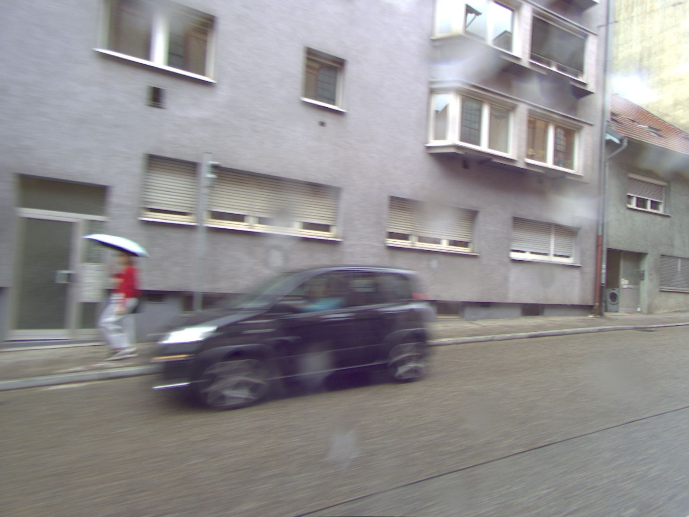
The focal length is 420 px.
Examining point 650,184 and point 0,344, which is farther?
point 650,184

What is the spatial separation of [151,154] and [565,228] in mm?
11963

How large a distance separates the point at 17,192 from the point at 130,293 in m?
2.65

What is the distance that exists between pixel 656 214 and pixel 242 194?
1472 cm

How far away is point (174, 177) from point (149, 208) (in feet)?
2.45

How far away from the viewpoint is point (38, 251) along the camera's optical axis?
24.4 feet

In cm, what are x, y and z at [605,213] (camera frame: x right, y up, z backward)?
(875, 146, -1379)

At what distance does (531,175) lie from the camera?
12428 mm

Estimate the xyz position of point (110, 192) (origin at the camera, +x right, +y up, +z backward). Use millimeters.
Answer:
(-4162, 1132, -7808)

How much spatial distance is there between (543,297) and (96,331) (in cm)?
1151

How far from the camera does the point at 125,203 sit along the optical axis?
25.8 feet

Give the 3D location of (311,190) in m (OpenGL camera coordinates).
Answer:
(-0.75, 1.49, -9.71)

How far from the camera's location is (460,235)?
1165cm

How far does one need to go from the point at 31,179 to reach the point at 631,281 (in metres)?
17.3

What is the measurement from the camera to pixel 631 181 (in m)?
14.8

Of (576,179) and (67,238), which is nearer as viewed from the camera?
(67,238)

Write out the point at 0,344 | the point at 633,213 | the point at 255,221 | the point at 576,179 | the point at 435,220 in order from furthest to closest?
1. the point at 633,213
2. the point at 576,179
3. the point at 435,220
4. the point at 255,221
5. the point at 0,344

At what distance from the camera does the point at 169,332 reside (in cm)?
827

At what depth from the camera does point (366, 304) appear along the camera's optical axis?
5643 mm

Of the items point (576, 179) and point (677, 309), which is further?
point (677, 309)

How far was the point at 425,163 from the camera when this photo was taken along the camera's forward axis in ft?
35.5

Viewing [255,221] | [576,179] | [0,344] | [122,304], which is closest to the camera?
[122,304]

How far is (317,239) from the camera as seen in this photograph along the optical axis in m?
9.49
